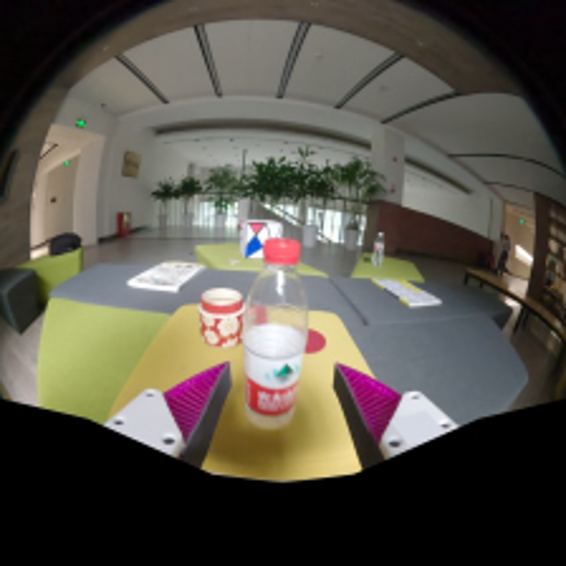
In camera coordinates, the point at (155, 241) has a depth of 3.91 metres.
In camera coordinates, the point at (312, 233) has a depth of 4.12 metres.
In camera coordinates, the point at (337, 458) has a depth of 0.20 metres.
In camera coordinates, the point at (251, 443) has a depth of 0.22 metres.
